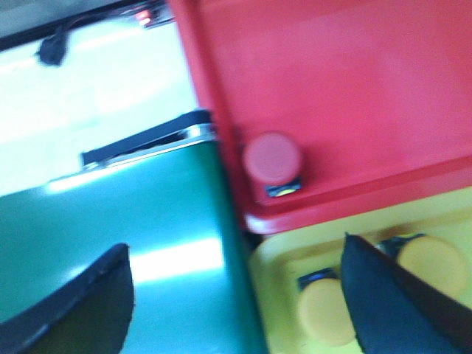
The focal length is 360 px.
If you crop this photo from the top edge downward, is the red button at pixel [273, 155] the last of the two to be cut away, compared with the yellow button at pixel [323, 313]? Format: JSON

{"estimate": "no"}

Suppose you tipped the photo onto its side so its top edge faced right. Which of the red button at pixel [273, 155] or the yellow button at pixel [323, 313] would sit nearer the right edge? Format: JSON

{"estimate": "the red button"}

